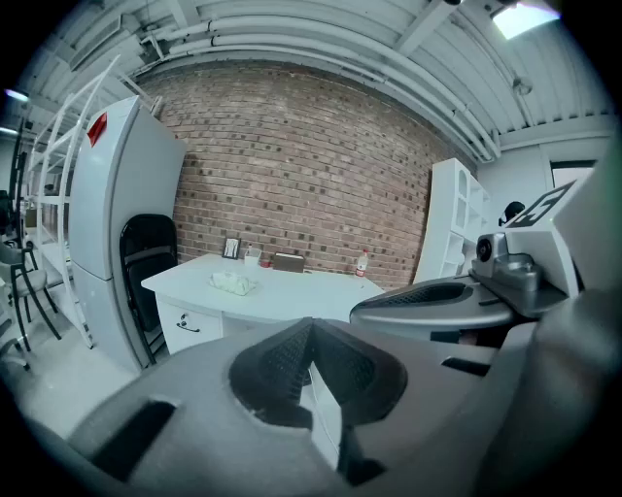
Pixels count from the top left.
(1) As seen in the photo, which lies farther from the camera: the surface at (228, 240) or the surface at (313, 349)? Tell me briefly.
Solution: The surface at (228, 240), it's more distant.
(2) Tell me the distance from the viewpoint to the surface at (266, 244). Answer in m. Tell me briefly.
Solution: About 1.010 m from the camera.
(3) What's the depth of the surface at (220, 158) in this frame? Answer in m. Tell me briefly.
Solution: Approximately 0.857 m.
(4) What depth does the camera see the surface at (421, 187) at? Answer in m. Tell me briefly.
Solution: Its depth is about 1.175 m.
(5) From where the camera stands, is the surface at (436, 304) or the surface at (417, 253) closer? Tell me briefly.
Solution: The surface at (436, 304) is closer to the camera.
(6) If you stretched a string from the surface at (417, 253) straight to the surface at (228, 240), how long would it be? Answer in m. Tell me briefly.
Solution: That's roughly 1.655 m.
